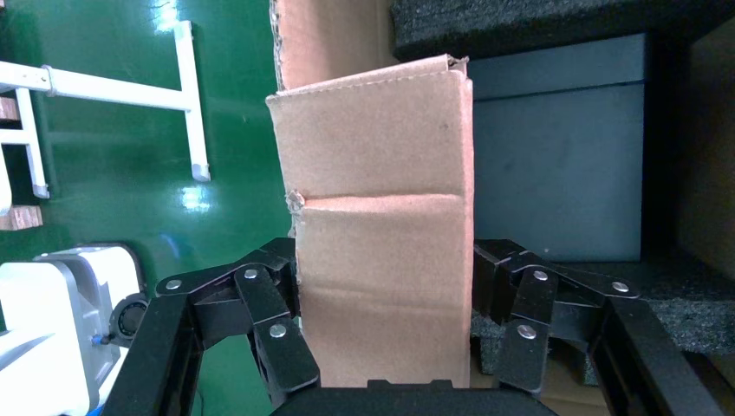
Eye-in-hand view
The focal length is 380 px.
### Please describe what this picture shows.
A black two-fingered gripper is positioned around a flap of an open cardboard box containing dark foam and a dark box, with a shiny floor and white equipment to the left.

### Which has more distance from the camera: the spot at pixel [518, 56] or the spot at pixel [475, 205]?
the spot at pixel [475, 205]

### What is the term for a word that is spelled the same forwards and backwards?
Such a word is called a palindrome.

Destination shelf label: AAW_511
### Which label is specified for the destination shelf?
The destination shelf label is AAW_511.

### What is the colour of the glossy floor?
Green

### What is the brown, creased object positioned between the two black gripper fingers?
A cardboard box flap

